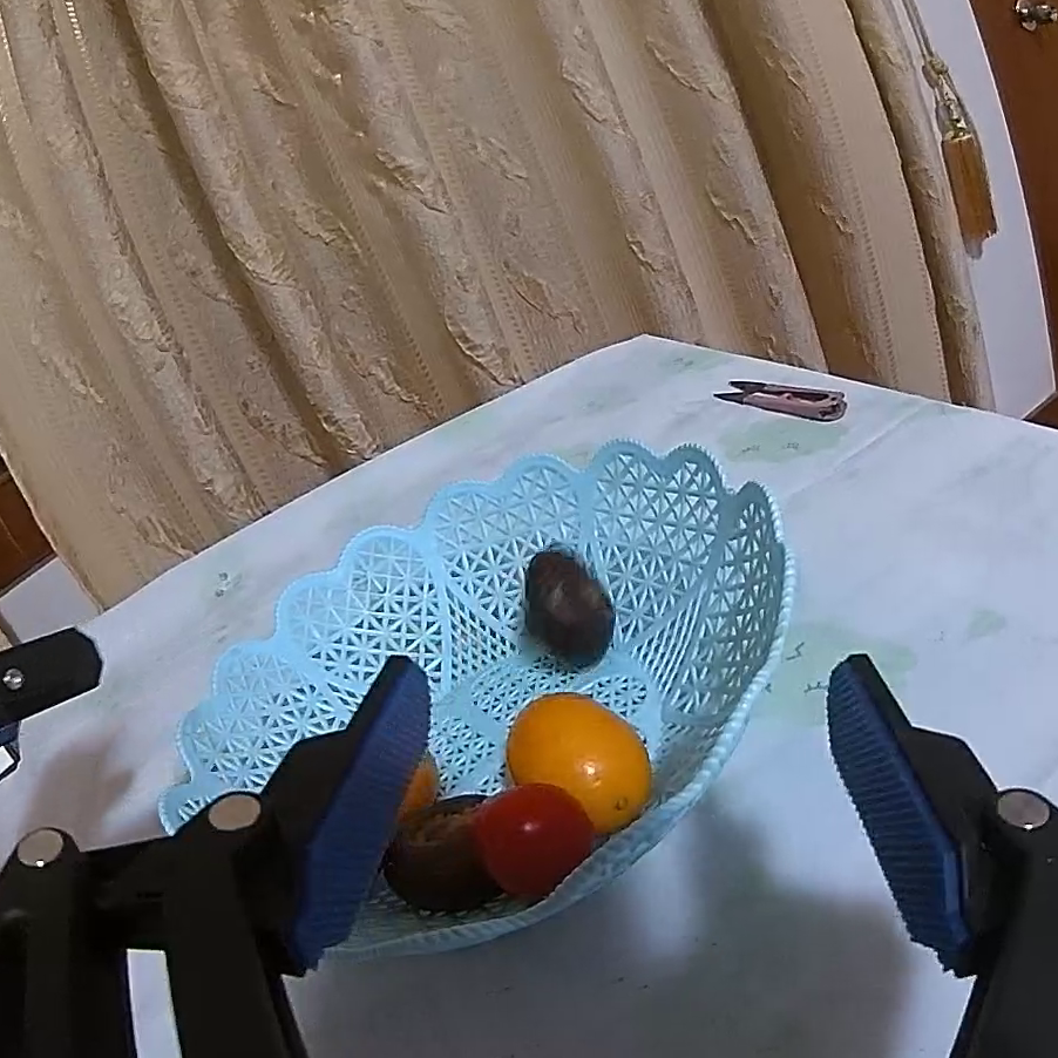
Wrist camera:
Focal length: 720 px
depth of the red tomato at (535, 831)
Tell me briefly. Its depth is about 15.0 centimeters.
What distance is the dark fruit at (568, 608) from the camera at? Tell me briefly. Maybe 25.2 centimeters.
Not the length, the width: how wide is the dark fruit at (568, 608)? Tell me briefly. I'd say 3.1 centimeters.
